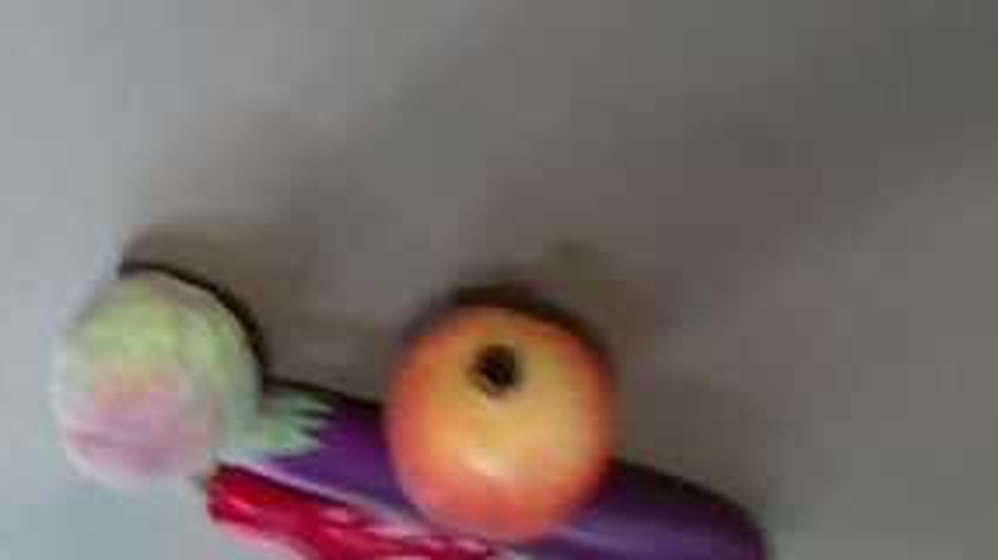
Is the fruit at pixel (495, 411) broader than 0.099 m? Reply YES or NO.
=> NO.
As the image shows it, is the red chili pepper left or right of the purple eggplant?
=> left
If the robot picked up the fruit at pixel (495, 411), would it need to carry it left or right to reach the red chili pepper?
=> left
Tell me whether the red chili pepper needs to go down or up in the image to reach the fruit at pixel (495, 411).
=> up
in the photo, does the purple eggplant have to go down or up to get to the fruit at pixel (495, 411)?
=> up
